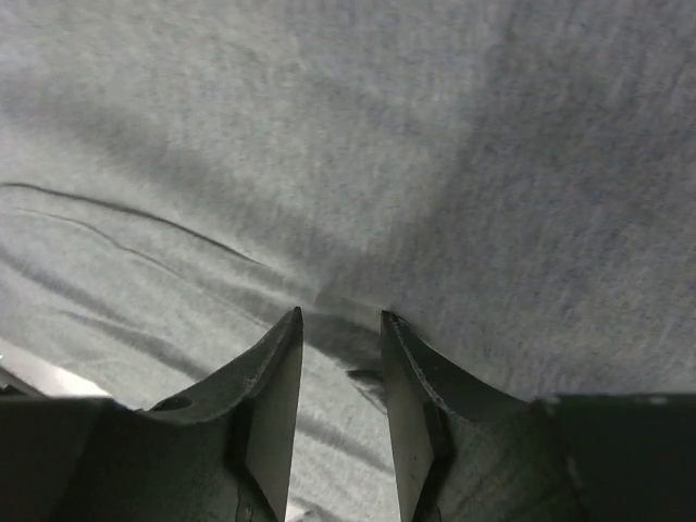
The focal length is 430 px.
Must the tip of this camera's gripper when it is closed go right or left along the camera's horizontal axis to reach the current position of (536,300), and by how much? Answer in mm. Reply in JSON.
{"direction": "right", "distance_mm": 58}

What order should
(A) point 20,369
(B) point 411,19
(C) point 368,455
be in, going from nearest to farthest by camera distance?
1. (B) point 411,19
2. (C) point 368,455
3. (A) point 20,369

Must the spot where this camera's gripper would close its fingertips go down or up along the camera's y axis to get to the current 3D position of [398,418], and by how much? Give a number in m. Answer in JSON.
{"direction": "down", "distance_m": 0.018}

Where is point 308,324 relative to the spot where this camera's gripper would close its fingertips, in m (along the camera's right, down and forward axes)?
(-0.013, 0.004, 0.018)

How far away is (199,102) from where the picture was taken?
0.128 metres

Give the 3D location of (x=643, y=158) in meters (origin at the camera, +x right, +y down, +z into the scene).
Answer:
(0.068, -0.024, 0.097)

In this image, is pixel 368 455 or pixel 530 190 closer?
pixel 530 190

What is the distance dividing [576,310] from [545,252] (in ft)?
0.067

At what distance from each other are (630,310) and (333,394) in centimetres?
12.1

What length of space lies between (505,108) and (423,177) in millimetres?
27

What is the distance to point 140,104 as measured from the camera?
137 millimetres

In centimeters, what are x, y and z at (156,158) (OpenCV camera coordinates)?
(-6.5, -3.5, 14.5)

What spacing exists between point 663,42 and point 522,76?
0.026m

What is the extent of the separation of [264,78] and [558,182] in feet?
0.271

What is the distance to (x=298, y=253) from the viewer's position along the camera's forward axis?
0.142m

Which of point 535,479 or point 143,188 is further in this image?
point 143,188

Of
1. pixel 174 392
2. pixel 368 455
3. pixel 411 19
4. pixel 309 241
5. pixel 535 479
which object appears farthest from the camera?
pixel 174 392

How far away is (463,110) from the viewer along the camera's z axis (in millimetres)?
106

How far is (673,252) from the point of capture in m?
0.104

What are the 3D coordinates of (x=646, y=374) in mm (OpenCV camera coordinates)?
(88, 33, 124)

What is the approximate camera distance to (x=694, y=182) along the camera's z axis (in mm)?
94

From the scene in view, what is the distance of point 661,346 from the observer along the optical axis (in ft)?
0.383

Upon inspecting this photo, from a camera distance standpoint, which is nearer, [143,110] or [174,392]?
[143,110]

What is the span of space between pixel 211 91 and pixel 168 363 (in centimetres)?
16.2

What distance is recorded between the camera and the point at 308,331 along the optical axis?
0.169 metres

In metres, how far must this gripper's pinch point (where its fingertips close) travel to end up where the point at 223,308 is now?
0.062

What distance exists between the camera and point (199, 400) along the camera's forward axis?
75 mm
